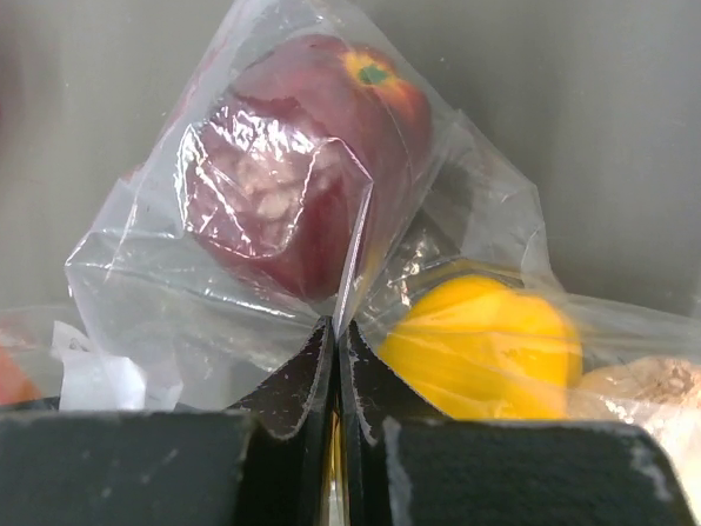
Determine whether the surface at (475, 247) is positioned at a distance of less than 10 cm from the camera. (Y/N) N
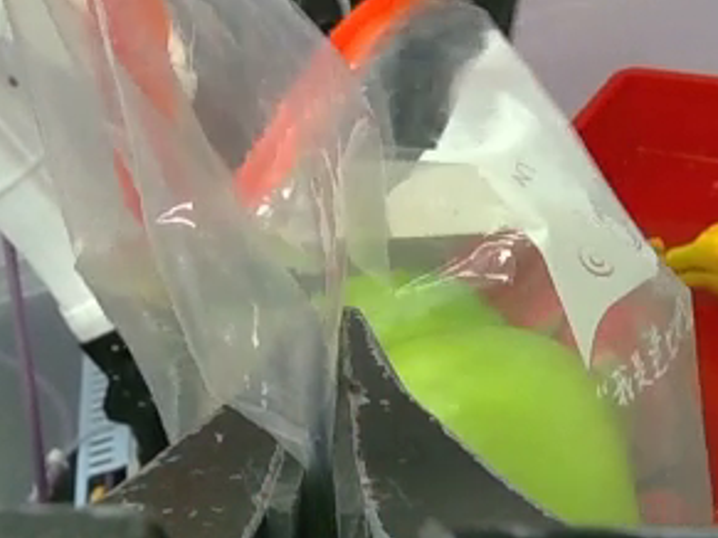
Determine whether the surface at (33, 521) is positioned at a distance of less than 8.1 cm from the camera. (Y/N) Y
